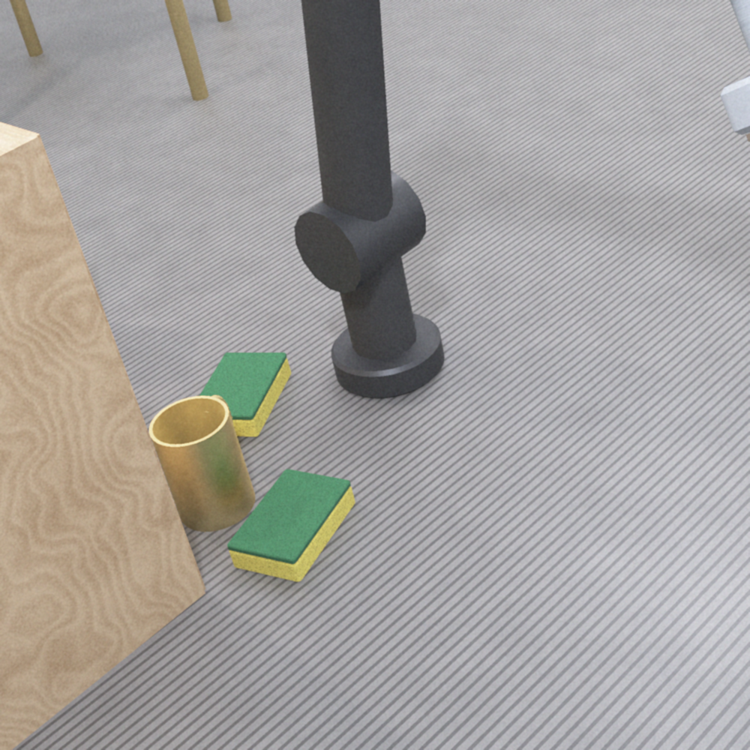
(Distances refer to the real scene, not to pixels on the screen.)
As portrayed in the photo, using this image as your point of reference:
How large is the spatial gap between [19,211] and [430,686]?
47.1cm

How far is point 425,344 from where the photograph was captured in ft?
4.28

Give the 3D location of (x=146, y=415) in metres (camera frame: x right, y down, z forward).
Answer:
(-0.247, 0.043, 1.356)

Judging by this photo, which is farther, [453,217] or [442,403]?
[453,217]

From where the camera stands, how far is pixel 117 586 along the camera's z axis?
1034 mm

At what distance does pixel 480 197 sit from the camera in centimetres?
162.1

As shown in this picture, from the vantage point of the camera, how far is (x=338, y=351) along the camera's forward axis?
1.32 metres

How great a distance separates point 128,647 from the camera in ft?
3.49

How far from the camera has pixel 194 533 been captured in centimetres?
118.0

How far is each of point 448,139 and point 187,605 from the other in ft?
2.99

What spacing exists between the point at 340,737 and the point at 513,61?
1.30m

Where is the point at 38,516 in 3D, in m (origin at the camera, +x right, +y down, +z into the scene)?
(-0.256, 0.108, 0.956)

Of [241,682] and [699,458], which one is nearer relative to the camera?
[241,682]

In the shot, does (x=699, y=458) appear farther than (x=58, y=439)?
Yes

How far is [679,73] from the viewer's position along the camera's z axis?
5.963 feet

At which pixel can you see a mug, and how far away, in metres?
(204, 463), 1.133 metres

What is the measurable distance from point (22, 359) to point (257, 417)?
404mm

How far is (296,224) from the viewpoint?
123.3cm
